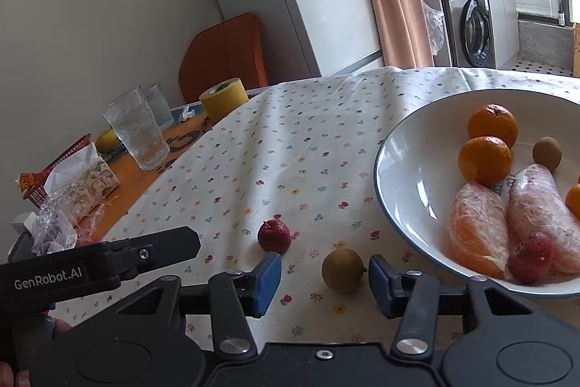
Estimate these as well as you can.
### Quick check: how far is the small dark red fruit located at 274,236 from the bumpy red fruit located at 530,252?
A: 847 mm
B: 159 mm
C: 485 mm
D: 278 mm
B: 159 mm

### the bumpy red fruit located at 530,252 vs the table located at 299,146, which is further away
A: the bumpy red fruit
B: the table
B: the table

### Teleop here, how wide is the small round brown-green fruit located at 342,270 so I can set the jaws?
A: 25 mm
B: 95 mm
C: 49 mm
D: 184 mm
A: 25 mm

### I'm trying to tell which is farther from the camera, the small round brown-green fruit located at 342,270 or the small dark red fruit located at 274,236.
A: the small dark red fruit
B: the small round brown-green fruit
A: the small dark red fruit

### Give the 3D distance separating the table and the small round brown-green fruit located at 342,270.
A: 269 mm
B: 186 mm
B: 186 mm

